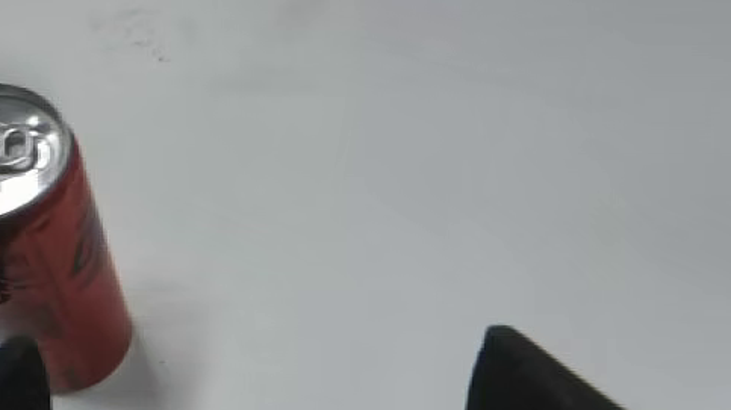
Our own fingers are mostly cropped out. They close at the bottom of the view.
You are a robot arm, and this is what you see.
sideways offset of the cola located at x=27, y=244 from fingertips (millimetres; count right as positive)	-71
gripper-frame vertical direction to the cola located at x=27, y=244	down
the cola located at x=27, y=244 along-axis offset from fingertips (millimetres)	110
